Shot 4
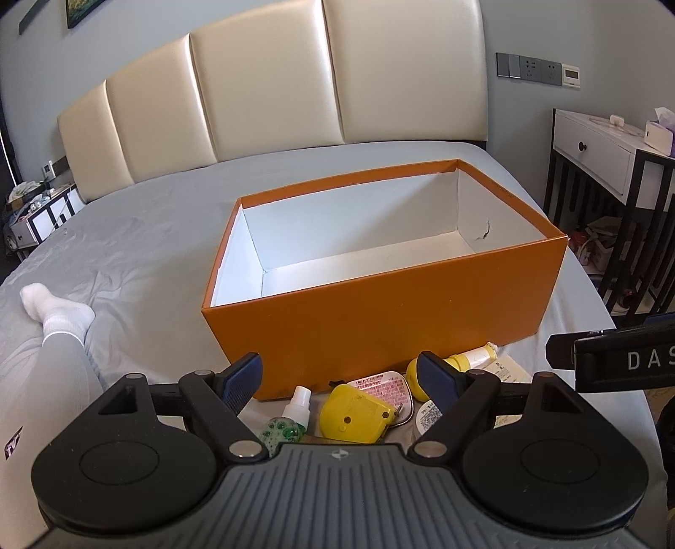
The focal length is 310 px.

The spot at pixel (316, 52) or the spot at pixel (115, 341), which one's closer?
The spot at pixel (115, 341), I think.
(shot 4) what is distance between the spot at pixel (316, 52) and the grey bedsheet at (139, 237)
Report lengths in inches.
My estimate is 27.3 in.
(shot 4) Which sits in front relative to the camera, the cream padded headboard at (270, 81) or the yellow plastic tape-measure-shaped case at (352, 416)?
The yellow plastic tape-measure-shaped case, it seems.
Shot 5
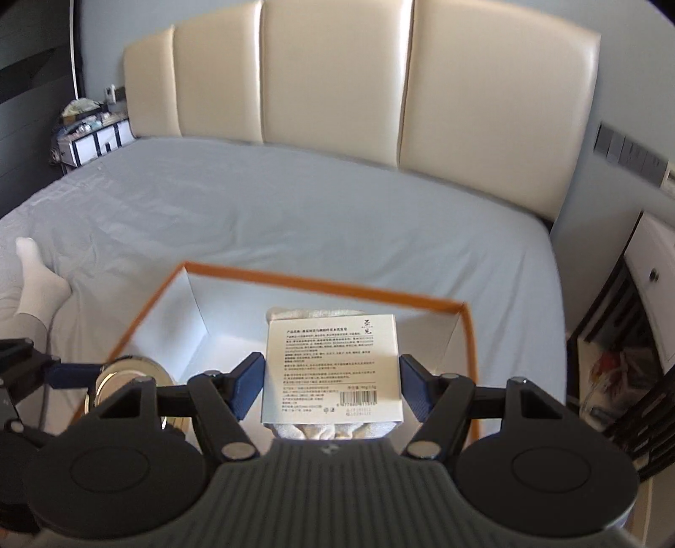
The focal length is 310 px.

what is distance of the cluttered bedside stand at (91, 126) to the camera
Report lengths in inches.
Estimated at 45.4 in.
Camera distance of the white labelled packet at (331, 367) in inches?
Around 5.1 in.
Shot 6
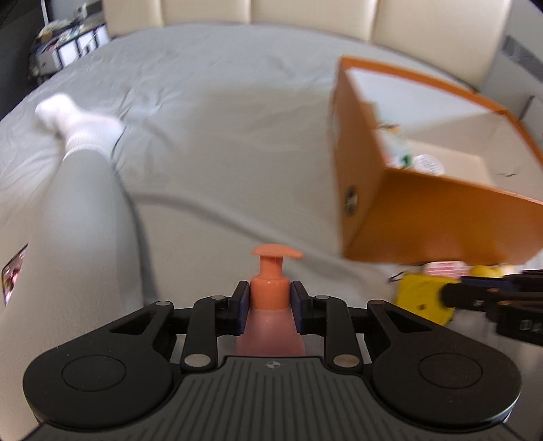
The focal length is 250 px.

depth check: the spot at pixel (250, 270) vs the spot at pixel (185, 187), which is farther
The spot at pixel (185, 187) sits farther back.
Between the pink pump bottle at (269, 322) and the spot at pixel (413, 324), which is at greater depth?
Farther: the pink pump bottle at (269, 322)
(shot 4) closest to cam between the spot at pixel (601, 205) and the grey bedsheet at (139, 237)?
The grey bedsheet at (139, 237) sits closer.
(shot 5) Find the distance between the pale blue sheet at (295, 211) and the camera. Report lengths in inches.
Looks like 24.8 in.
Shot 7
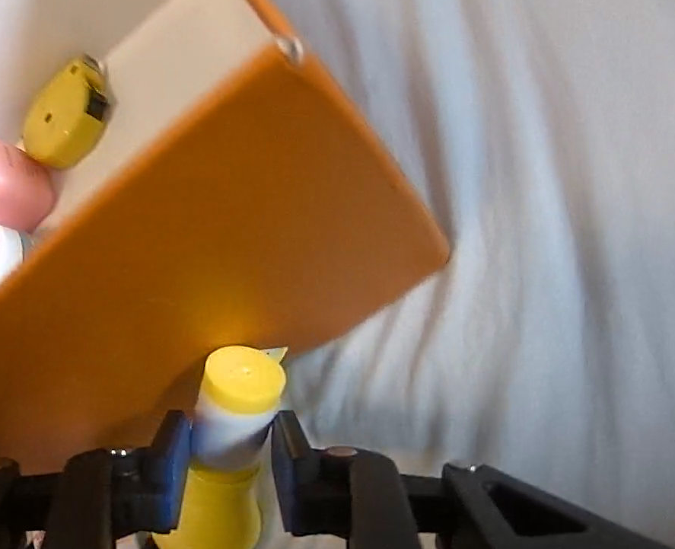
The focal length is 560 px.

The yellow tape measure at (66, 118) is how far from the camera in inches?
Around 10.1 in.
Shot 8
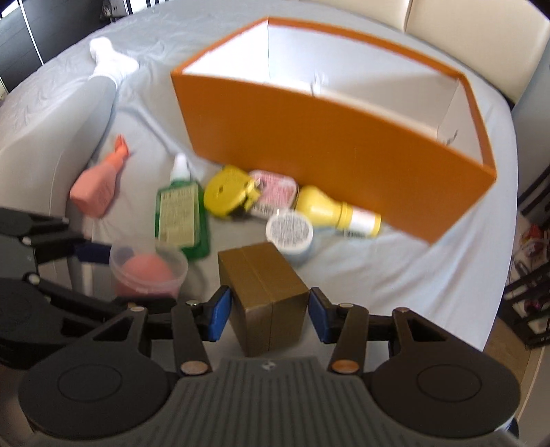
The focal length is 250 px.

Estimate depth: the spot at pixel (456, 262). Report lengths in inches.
I'd say 8.9 in.
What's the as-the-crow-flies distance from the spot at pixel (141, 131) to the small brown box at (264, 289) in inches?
It's about 12.9 in.
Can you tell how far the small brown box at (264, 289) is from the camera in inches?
Approximately 4.9 in.
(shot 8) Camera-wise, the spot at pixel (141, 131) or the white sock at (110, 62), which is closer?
The spot at pixel (141, 131) is closer to the camera.
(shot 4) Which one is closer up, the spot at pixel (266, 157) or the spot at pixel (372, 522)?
It's the spot at pixel (372, 522).
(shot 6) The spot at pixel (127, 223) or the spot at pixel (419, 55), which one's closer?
The spot at pixel (127, 223) is in front.
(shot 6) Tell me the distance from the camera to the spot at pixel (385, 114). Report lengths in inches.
That's 11.8 in.
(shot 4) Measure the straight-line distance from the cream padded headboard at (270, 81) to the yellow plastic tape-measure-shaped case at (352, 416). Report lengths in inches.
They're about 37.4 in apart.
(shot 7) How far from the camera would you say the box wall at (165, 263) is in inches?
Roughly 4.5 in from the viewpoint.
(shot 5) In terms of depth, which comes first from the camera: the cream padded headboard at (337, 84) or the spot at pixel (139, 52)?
The cream padded headboard at (337, 84), it seems.
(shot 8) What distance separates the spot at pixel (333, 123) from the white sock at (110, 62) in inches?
Best guess: 21.5 in.
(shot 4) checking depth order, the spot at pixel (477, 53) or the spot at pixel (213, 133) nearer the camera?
It looks like the spot at pixel (477, 53) is nearer.
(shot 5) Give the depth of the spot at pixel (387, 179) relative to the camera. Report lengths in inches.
Estimated at 29.8 in.
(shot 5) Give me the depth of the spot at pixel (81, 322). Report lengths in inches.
The camera is 15.3 in from the spot at pixel (81, 322).
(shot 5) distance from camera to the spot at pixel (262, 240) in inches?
Estimated at 21.7 in.
